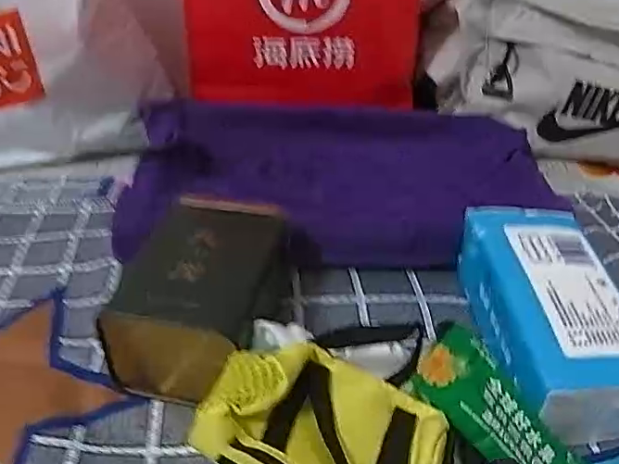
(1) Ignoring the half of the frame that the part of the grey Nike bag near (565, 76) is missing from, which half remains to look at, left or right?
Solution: right
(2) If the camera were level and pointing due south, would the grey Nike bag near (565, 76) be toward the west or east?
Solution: west
